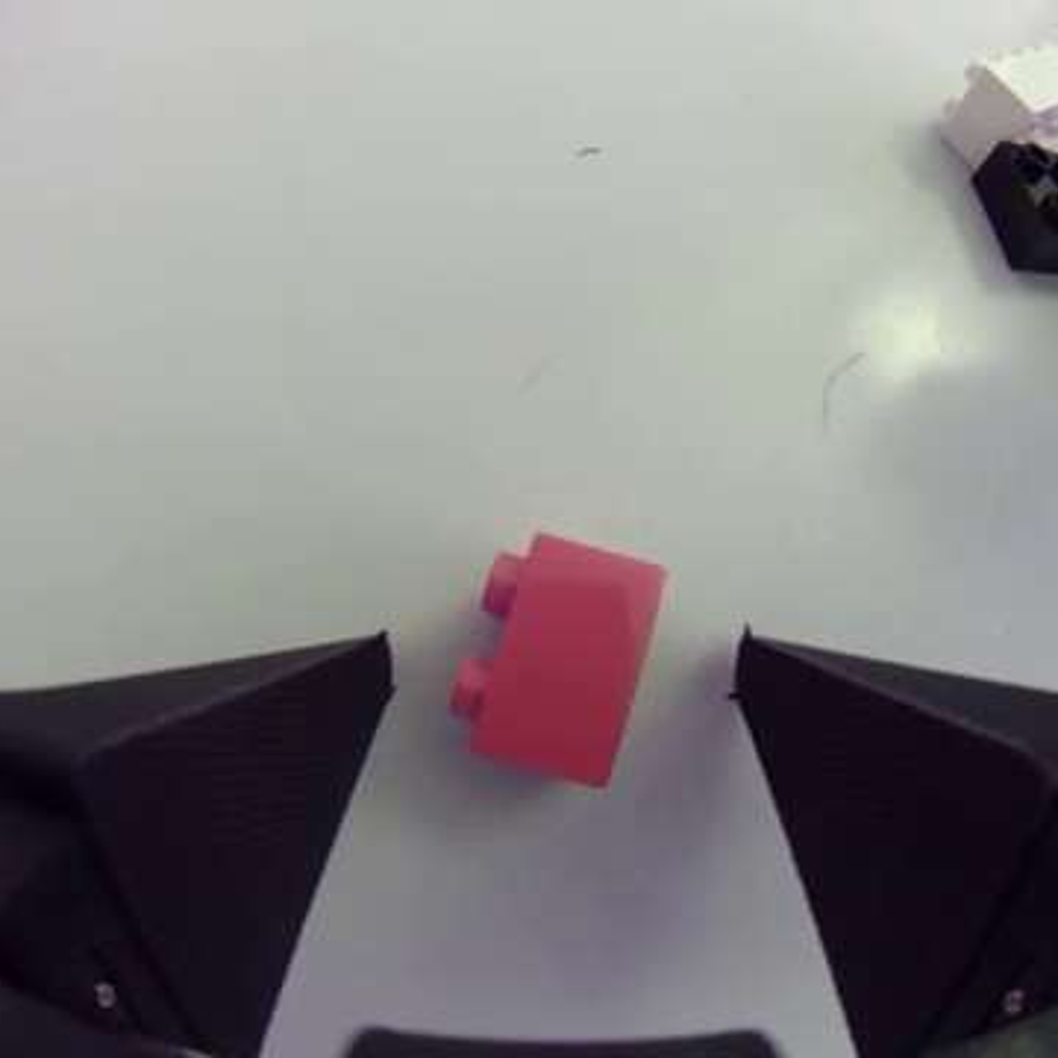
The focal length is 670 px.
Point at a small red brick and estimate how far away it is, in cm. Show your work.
Position in the image: (565, 659)
Edges: (520, 768), (586, 546)
Size in the image = √((586 − 520)² + (768 − 546)²) = 232 px
Physical size ≈ 3.1 cm
Distance from the camera = focal length × physical size / size in the image = 670 × 3.1 / 232 = 9.0 cm
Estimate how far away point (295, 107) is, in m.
0.150
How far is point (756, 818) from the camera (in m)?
0.109
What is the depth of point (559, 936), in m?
0.102
